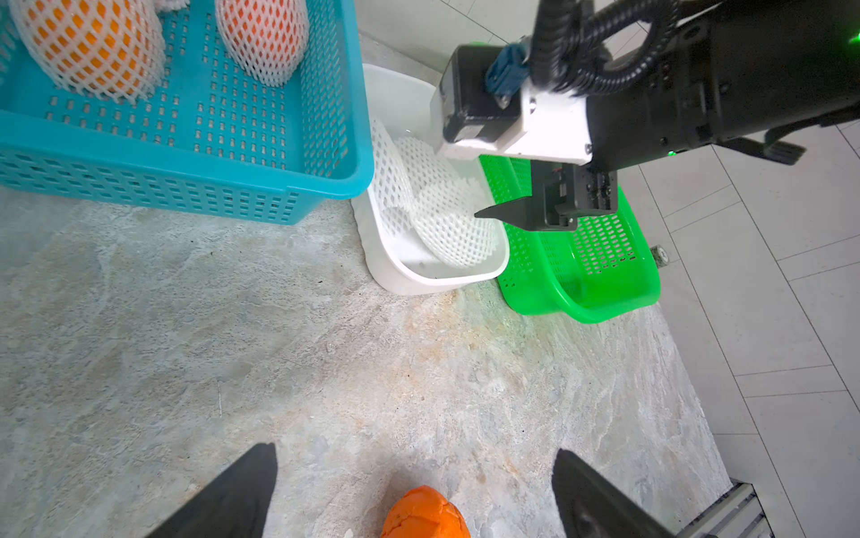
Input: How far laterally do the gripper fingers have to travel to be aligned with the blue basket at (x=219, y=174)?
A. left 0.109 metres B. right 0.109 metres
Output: A
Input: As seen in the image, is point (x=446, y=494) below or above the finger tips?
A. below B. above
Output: A
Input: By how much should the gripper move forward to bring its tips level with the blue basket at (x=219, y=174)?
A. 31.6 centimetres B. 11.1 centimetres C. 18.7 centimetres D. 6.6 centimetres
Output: B
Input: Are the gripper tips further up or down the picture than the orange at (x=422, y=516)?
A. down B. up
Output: B
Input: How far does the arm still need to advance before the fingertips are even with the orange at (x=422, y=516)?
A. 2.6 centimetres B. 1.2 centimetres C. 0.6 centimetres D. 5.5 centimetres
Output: D
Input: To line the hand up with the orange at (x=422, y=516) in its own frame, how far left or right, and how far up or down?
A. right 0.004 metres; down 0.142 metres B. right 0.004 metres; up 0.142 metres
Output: A
